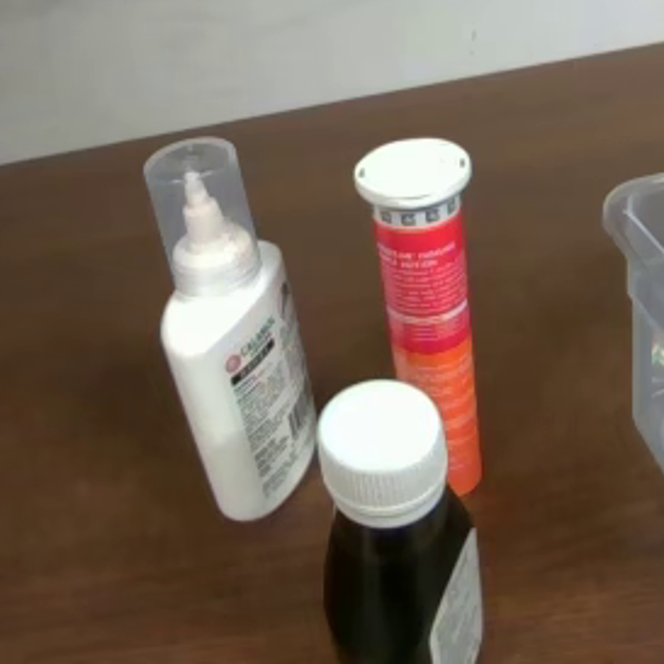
Which way would a fan aimed from the dark bottle near x=402, y=567 at the white bottle near x=229, y=322 push the air, left or right as seen by the camera? -> Left.
Which direction, right or left, would you tug the white bottle near x=229, y=322 to get it farther from the middle of the image? -> Left.
If the photo were rotated 90 degrees clockwise, which would be further left: the white bottle near x=229, y=322 or the dark bottle near x=402, y=567? -> The dark bottle.
